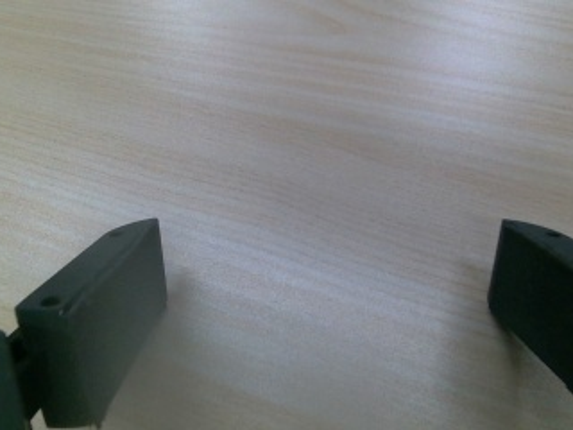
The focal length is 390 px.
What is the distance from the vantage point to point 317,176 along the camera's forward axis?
118 mm

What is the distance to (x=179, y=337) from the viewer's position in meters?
0.10

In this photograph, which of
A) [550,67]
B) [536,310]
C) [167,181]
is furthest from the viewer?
[550,67]

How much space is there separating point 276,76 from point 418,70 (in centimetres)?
5.1

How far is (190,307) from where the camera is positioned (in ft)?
0.33

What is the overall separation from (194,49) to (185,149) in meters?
0.05

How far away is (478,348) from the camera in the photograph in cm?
9.4

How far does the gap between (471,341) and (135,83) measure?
0.434 ft

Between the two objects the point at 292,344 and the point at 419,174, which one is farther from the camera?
the point at 419,174

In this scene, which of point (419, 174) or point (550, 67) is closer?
point (419, 174)

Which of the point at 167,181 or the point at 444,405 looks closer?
the point at 444,405

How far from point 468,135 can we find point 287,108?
0.196 feet

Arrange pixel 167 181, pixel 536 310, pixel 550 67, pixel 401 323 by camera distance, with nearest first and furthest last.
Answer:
pixel 536 310 < pixel 401 323 < pixel 167 181 < pixel 550 67

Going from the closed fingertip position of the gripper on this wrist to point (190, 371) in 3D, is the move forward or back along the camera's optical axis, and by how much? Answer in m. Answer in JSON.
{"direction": "back", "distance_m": 0.019}

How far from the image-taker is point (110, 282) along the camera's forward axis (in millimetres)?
60

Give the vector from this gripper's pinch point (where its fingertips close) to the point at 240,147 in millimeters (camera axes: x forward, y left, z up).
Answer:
(11, 25, 28)

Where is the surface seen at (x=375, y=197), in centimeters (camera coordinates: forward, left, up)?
(11.4, -2.6, 0.5)

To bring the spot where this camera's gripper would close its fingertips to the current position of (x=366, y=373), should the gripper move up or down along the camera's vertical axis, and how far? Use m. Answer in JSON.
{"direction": "down", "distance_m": 0.031}

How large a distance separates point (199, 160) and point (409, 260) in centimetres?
6.9

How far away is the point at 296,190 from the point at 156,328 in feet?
0.17

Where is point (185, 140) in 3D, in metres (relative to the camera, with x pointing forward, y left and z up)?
(0.125, 0.032, 0.024)

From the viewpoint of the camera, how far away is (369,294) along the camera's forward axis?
10.1 centimetres

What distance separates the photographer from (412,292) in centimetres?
10.1

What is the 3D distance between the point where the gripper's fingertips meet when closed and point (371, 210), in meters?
0.02

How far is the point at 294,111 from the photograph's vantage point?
13.0cm

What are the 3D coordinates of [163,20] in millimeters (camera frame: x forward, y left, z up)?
(153, 48, 76)

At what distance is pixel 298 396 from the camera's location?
0.09 metres
